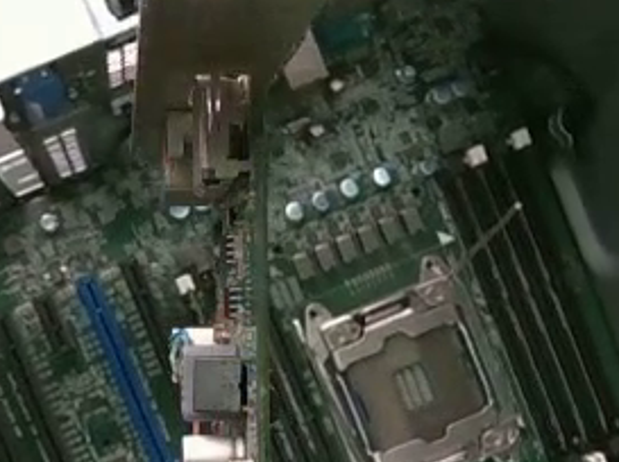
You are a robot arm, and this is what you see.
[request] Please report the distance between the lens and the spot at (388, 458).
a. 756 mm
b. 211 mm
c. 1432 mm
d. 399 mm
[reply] d. 399 mm
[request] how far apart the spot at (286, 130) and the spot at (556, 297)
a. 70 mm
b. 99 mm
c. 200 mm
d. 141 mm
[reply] d. 141 mm
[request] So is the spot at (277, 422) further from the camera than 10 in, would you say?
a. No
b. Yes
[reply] b. Yes
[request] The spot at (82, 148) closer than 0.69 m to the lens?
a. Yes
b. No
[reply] a. Yes
